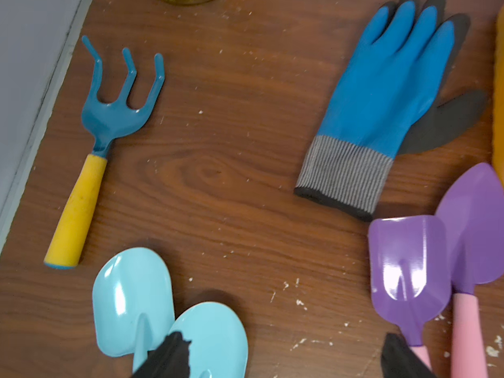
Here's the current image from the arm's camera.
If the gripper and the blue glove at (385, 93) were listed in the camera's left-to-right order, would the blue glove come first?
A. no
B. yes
A.
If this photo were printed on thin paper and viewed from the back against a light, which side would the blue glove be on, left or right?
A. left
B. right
A.
